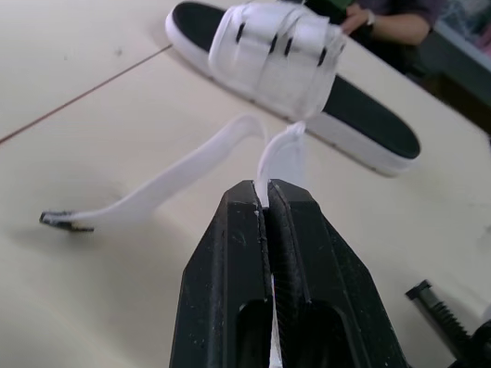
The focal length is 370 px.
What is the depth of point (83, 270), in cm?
16.4
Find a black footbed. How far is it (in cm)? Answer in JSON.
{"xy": [197, 19], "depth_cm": 31.3}
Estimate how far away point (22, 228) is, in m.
0.164
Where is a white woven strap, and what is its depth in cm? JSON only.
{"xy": [276, 52], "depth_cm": 28.5}
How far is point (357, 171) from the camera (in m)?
0.322
